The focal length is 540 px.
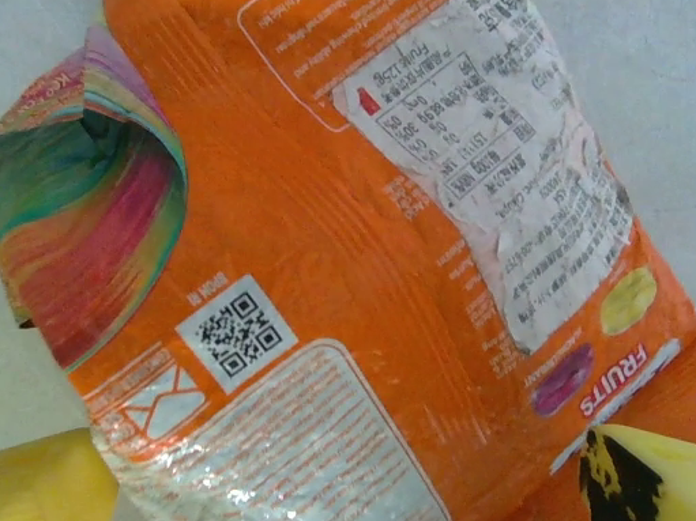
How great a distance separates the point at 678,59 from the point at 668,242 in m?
0.053

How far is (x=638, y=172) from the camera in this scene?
0.483ft

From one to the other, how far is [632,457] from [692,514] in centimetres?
1.3

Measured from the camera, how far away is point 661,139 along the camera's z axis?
149 mm

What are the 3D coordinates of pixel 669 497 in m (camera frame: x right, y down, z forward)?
(0.042, 0.031, 0.070)

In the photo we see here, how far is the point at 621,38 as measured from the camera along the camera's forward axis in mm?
148

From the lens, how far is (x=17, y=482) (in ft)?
0.231

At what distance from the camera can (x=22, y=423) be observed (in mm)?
116

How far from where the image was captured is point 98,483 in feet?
0.287

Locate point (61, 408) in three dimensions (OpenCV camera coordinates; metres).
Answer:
(-0.064, 0.033, 0.118)

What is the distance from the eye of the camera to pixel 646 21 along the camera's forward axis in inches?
5.91

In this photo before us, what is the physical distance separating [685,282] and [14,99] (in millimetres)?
177

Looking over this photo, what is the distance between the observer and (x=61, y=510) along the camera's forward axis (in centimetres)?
7.7

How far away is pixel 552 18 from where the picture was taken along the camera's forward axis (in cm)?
14.5

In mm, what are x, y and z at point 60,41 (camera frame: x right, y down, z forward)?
(-66, -51, 121)
